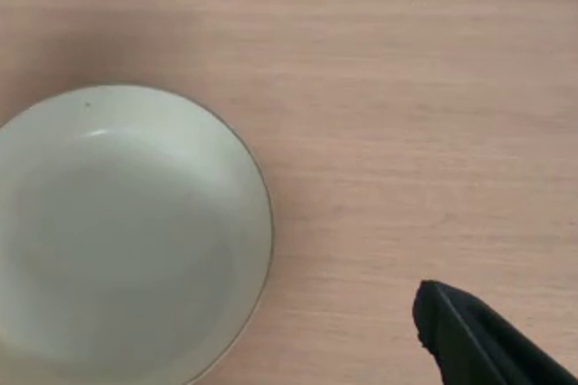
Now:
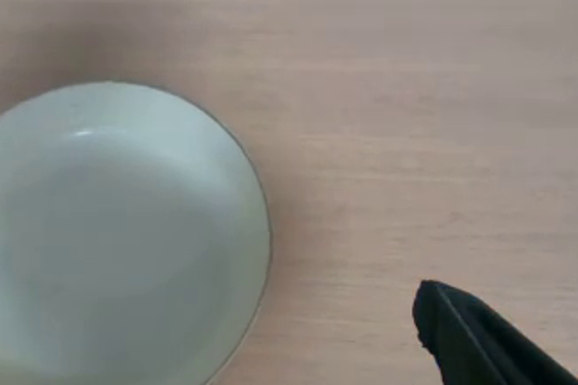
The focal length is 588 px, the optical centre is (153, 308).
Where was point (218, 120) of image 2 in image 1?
[224, 123]
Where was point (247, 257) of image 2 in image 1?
[248, 252]
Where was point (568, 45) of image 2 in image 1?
[559, 58]
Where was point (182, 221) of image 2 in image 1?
[188, 217]
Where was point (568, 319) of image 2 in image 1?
[553, 317]
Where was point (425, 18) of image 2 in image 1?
[424, 31]
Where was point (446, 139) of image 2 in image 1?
[441, 145]
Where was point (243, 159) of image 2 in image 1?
[247, 160]
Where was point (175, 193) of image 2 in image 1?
[182, 191]
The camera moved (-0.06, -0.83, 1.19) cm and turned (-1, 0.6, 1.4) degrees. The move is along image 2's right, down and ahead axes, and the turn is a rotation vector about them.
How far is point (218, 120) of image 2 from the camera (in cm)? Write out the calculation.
In image 1: (224, 123)
Lens distortion: small
With the camera's turn undone = (224, 123) rotated by (1, -0.6, -1.4) degrees = (213, 110)
Parallax in y = 110 - 120 = -10 px
Pixels from centre = 110 - 308 = -198 px
Depth = (focal length * move down - pixels from centre * move ahead) / parallax = (588 * (-0.83) - (-198) * 1.19) / (-10) = (-488.04 - (-235.62)) / (-10) = -252.42 / (-10) = 25.2 cm
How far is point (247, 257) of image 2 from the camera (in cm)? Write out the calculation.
In image 1: (248, 252)
Lens distortion: small
With the camera's turn undone = (248, 252) rotated by (1, -0.6, -1.4) degrees = (240, 239)
Parallax in y = 239 - 257 = -18 px
Pixels from centre = 239 - 308 = -69 px
Depth = (focal length * move down - pixels from centre * move ahead) / parallax = (588 * (-0.83) - (-69) * 1.19) / (-18) = (-488.04 - (-82.11)) / (-18) = -405.93 / (-18) = 22.6 cm
